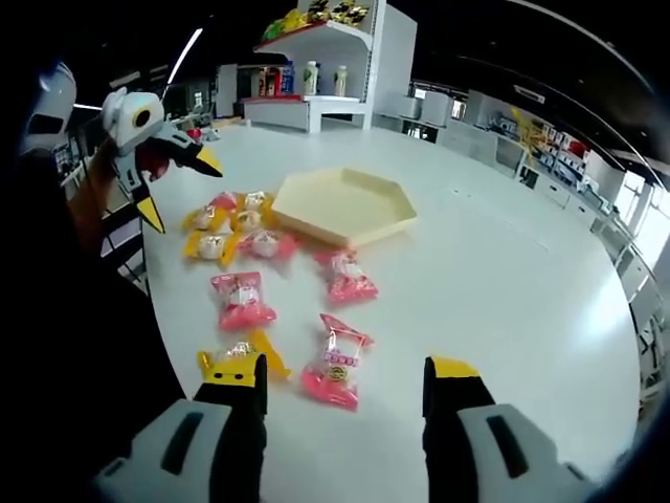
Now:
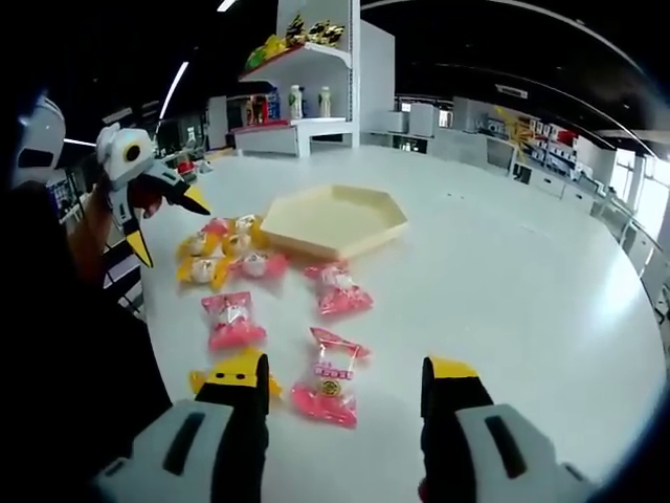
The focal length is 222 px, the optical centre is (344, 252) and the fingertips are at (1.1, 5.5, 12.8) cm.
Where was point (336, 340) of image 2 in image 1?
[345, 328]
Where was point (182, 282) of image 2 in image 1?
[189, 257]
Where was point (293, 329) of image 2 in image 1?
[303, 314]
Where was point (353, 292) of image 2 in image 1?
[361, 282]
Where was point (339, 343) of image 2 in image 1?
[348, 331]
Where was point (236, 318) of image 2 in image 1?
[247, 300]
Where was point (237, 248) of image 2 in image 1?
[246, 226]
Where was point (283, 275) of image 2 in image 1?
[292, 257]
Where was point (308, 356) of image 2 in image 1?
[317, 342]
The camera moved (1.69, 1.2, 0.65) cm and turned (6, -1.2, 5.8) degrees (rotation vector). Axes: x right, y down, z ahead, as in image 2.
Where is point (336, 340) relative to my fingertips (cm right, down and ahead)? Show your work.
Same point in image 1: (345, 328)
Lens distortion: small
With the camera's turn undone = (345, 328) rotated by (-6, 1.2, -5.8) degrees = (359, 354)
Parallax in x = 359 - 336 = 23 px
Pixels from centre = 359 - 344 = 15 px
Depth = (focal length · move right - pixels from centre · move ahead) / parallax = (222 · 1.69 - 15 · 0.65) / 23 = (375.18 - 9.75) / 23 = 365.43 / 23 = 15.9 cm
Right of the camera ≈ -0.6 cm
Down from the camera ≈ 6.7 cm
From the fingertips = (right, down, depth) - fingertips = (-0.6, 6.7, 15.9) - (1.1, 5.5, 12.8) = (-1.7, 1.2, 3.1) cm
Would closing now pinch that exact spot? no
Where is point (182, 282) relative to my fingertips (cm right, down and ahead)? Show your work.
Same point in image 1: (189, 257)
Lens distortion: too large to triangulate
Estimated depth ≈ 22.5 cm
Right of the camera ≈ -20.6 cm
Down from the camera ≈ 3.8 cm
From the fingertips = (right, down, depth) - fingertips = (-20.6, 3.8, 22.5) - (1.1, 5.5, 12.8) = (-21.7, -1.7, 9.7) cm
Would closing now pinch that exact spot? no
